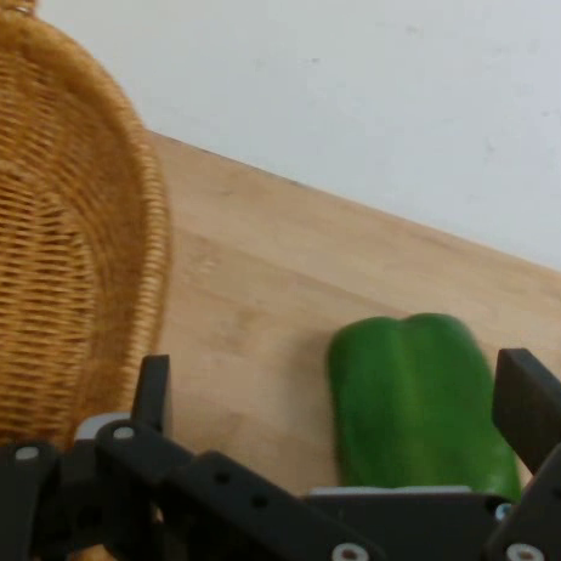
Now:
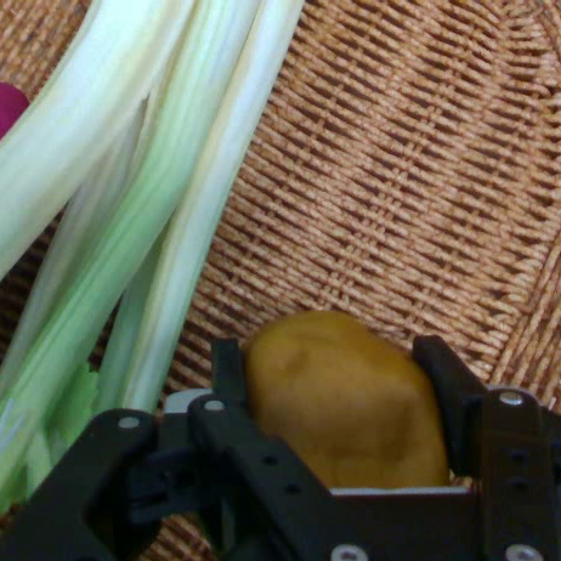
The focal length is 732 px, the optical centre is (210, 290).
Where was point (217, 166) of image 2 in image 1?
out of view
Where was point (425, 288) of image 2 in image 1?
[9, 396]
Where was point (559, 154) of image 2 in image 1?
[85, 276]
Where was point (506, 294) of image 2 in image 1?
[64, 382]
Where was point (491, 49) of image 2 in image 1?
[29, 220]
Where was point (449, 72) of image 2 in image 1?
[2, 244]
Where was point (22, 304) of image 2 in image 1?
out of view
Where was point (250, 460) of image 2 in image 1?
on the gripper
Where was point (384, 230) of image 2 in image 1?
out of view
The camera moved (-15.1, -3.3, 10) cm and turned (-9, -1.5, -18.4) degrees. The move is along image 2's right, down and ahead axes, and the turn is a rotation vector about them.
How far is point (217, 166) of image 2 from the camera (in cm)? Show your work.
Same point in image 1: out of view, so can't triangulate
Depth by eye ≈ 21.4 cm
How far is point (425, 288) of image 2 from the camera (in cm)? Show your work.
Same point in image 1: (9, 396)
Lens distortion: small
Corrected for the turn = (9, 396) rotated by (9, 1.5, 18.4) degrees = (25, 217)
Parallax in x = 25 - 425 = -400 px
Pixels from centre = 25 - 210 = -185 px
Depth = (focal length × move right - pixels from centre × move ahead) / parallax = (732 × (-15.1) - (-185) × 10) / (-400) = (-11053.2 - (-1850)) / (-400) = -9203.2 / (-400) = 23.0 cm
